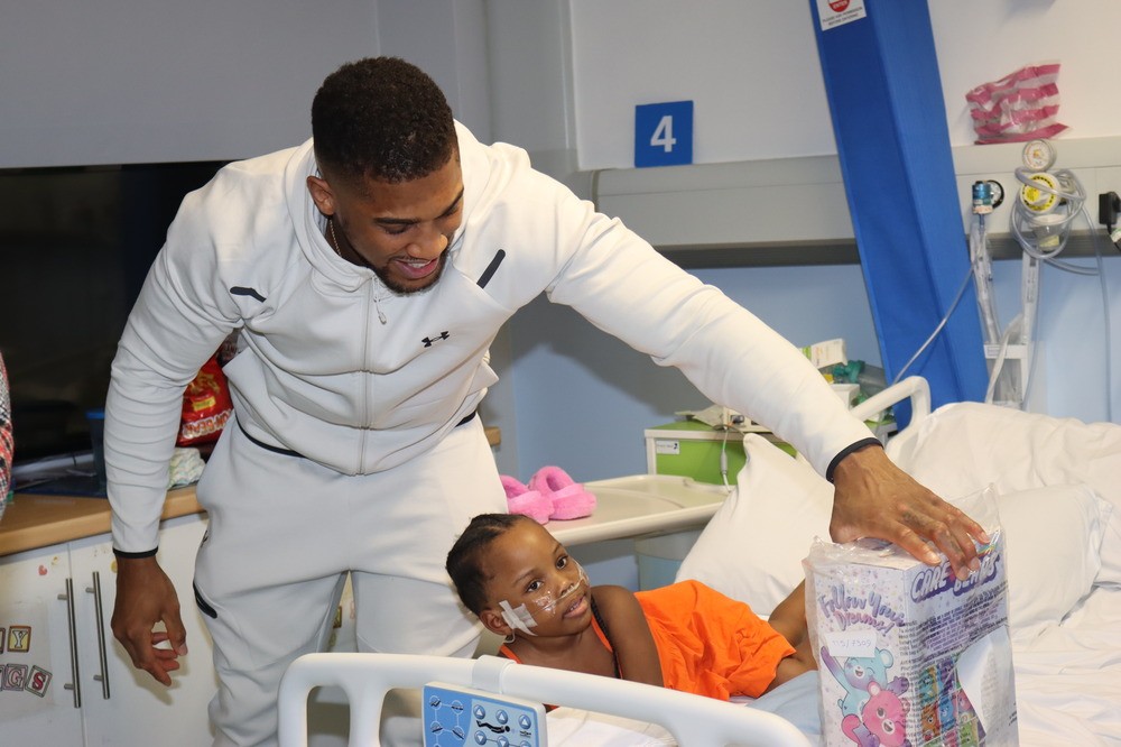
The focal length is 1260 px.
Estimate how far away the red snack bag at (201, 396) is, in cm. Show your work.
Opposite edges: (214, 356), (200, 446)
Real size parallel to the image plane ≈ 22.3 cm
Size in the image = √((214 - 200)² + (446 - 356)²) = 91 px
Depth = focal length × real size / size in the image = 1260 × 22.3 / 91 = 308.8 cm
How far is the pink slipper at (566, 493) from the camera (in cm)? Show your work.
Opposite edges: (536, 471), (588, 516)
Real size parallel to the image plane ≈ 16.0 cm
Size in the image = √((588 - 536)² + (516 - 471)²) = 69 px
Depth = focal length × real size / size in the image = 1260 × 16.0 / 69 = 292.2 cm
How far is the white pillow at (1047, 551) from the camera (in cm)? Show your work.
Opposite edges: (1035, 488), (1035, 634)
Real size parallel to the image plane ≈ 28.5 cm
Size in the image = 634 - 488 = 146 px
Depth = focal length × real size / size in the image = 1260 × 28.5 / 146 = 246.0 cm
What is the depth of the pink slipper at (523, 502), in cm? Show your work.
Opposite edges: (501, 482), (553, 508)
Real size parallel to the image plane ≈ 13.3 cm
Size in the image = √((553 - 501)² + (508 - 482)²) = 58 px
Depth = focal length × real size / size in the image = 1260 × 13.3 / 58 = 288.9 cm
